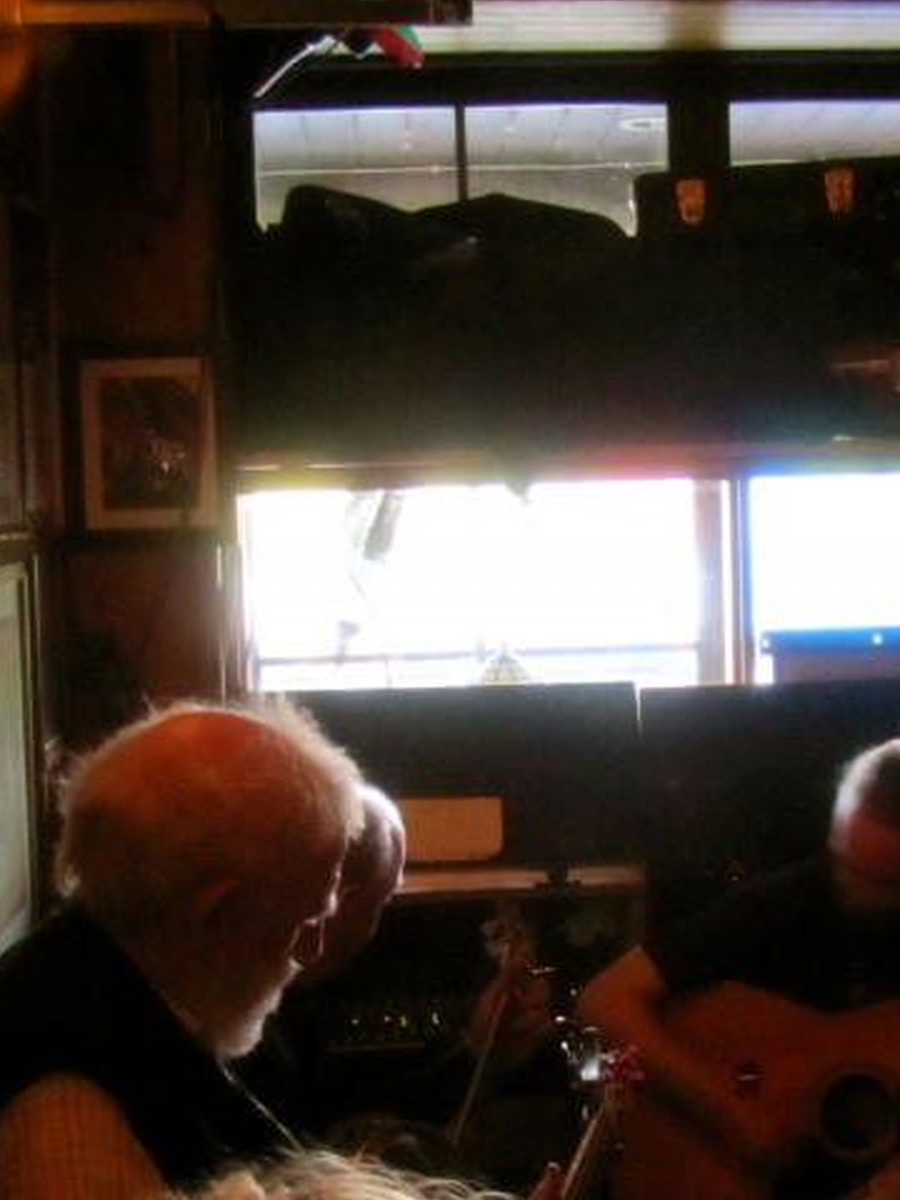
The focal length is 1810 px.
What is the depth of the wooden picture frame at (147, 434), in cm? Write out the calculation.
Endpoints: (147, 356), (147, 532)
Physical size ≈ 31.6 cm
Size in pixels = 532 − 356 = 176 px
Depth = focal length × physical size / size in pixels = 1810 × 31.6 / 176 = 325.0 cm
